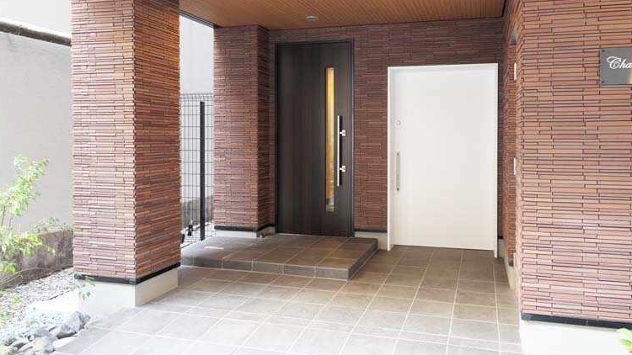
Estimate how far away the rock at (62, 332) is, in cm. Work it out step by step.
Endpoints: (52, 335), (75, 330)
Real size ≈ 15.5 cm
Size in the image = √((75 − 52)² + (335 − 330)²) = 24 px
Focal length ≈ 480 px
Distance = focal length × real size / size in the image = 480 × 15.5 / 24 = 310.0 cm
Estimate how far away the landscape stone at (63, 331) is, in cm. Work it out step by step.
Endpoints: (52, 335), (75, 330)
Real size ≈ 15.6 cm
Size in the image = √((75 − 52)² + (335 − 330)²) = 24 px
Distance = focal length × real size / size in the image = 480 × 15.6 / 24 = 312.0 cm
